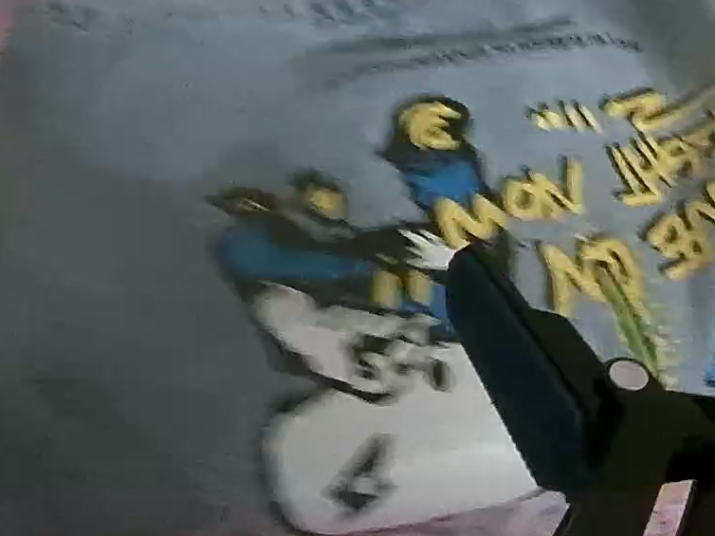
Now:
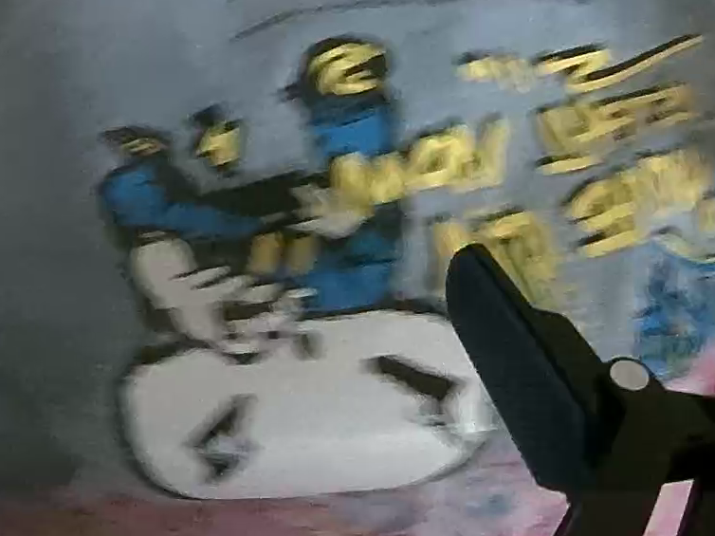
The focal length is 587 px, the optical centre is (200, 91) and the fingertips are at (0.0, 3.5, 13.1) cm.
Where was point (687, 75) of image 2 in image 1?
out of view
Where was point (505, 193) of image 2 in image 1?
[593, 222]
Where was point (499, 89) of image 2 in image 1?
[572, 133]
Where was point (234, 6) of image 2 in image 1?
[316, 65]
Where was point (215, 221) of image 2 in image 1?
[332, 265]
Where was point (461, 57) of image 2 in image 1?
[535, 108]
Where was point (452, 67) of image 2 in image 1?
[528, 119]
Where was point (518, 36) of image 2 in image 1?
[583, 84]
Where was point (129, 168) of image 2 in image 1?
[240, 224]
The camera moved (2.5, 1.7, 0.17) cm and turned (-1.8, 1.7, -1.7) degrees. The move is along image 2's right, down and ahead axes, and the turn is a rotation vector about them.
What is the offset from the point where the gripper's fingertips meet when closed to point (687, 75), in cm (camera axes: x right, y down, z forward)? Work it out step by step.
Same point in image 1: out of view, so can't triangulate
Estimated depth ≈ 18.1 cm
Right of the camera ≈ 20.3 cm
Down from the camera ≈ -0.7 cm
Offset = (right, down, depth) - fingertips = (20.3, -0.7, 18.1) - (0.0, 3.5, 13.1) = (20.3, -4.2, 5.0) cm
Would closing now pinch that exact spot? no
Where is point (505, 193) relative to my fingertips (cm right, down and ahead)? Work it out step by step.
Same point in image 1: (593, 222)
Lens distortion: too large to triangulate
Estimated depth ≈ 16.1 cm
Right of the camera ≈ 9.4 cm
Down from the camera ≈ 3.1 cm
Offset = (right, down, depth) - fingertips = (9.4, 3.1, 16.1) - (0.0, 3.5, 13.1) = (9.4, -0.4, 3.0) cm
Would closing now pinch that exact spot? no
